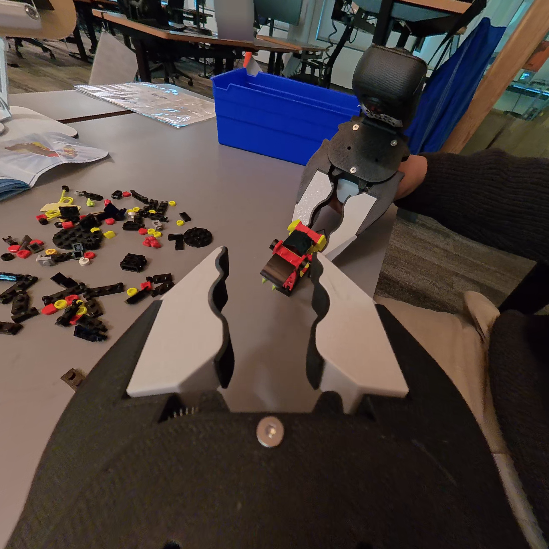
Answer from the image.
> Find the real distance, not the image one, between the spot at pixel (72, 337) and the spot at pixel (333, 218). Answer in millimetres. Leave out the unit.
328
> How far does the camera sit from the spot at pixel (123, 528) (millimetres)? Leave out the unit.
38
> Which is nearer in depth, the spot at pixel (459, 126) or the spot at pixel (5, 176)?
spot at pixel (5, 176)
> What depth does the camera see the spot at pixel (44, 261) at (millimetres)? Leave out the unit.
206
